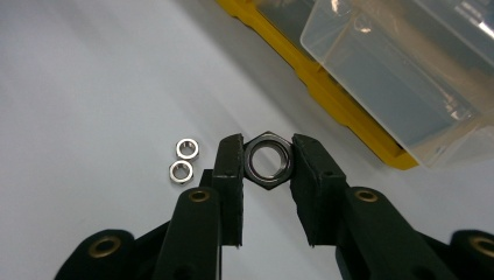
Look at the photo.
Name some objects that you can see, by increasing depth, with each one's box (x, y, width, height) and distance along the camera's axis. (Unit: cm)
- small silver nut: [169, 160, 24, 24], 22.9 cm
- small silver nut: [176, 139, 23, 23], 24.0 cm
- yellow clear plastic organizer: [217, 0, 200, 170], 27.2 cm

